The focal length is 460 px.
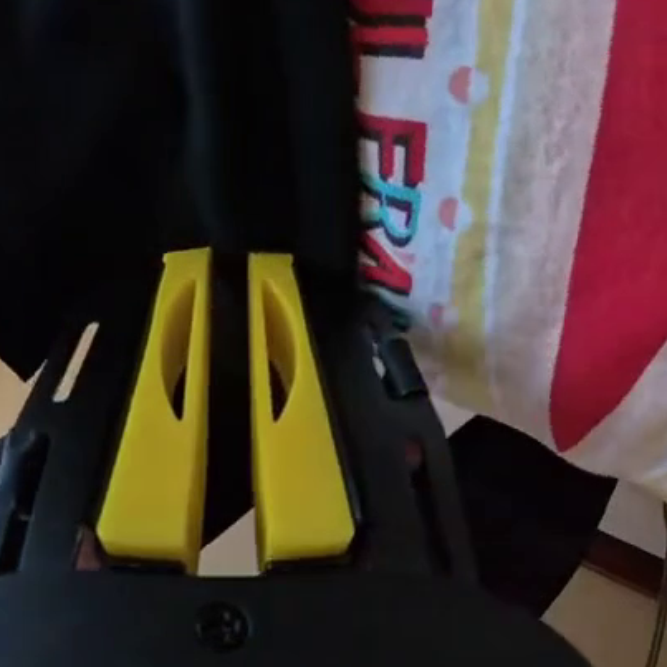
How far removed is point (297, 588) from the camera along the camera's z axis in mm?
53

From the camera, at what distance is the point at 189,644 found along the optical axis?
4.5 cm

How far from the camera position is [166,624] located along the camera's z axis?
4.6 cm

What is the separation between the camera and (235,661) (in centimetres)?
4.5

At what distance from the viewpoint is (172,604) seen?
0.158ft

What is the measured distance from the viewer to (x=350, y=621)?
51mm

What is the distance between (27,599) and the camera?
0.142ft

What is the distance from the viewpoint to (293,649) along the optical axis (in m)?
0.05
